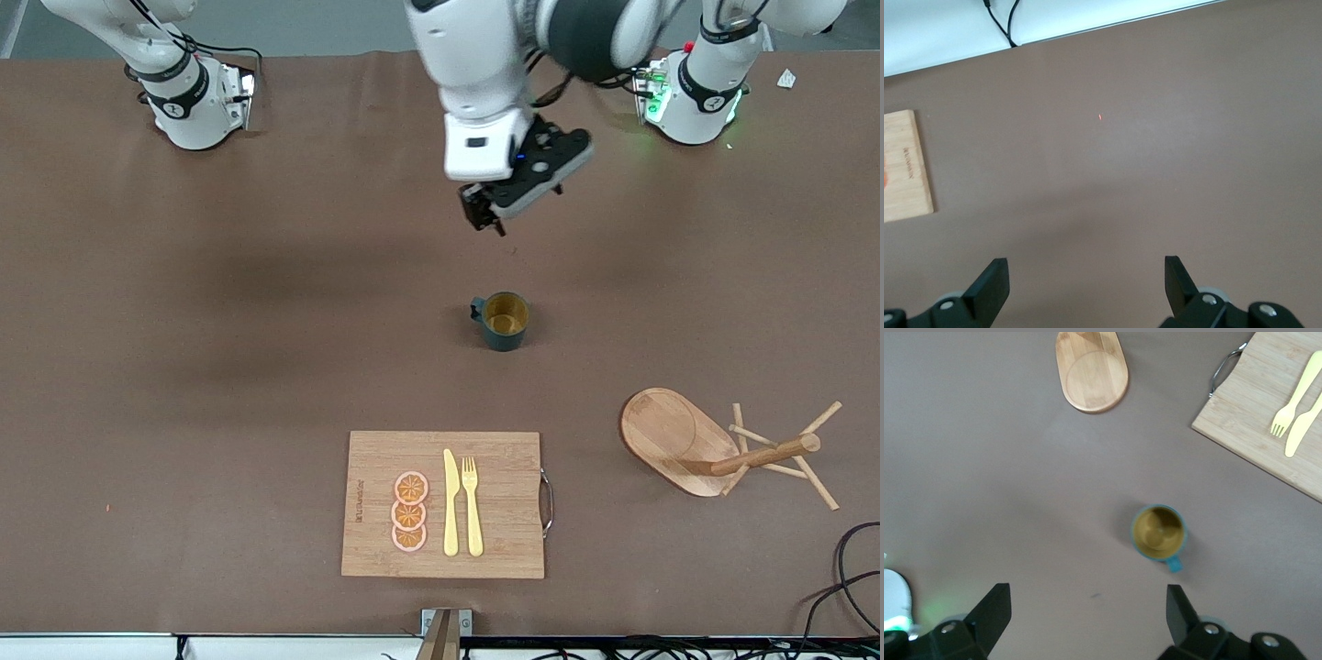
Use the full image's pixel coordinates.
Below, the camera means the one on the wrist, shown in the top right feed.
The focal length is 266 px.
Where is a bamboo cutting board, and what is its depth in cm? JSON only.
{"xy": [905, 171], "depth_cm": 59.8}
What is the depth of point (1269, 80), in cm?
57.7
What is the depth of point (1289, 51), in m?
0.575
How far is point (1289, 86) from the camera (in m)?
0.576
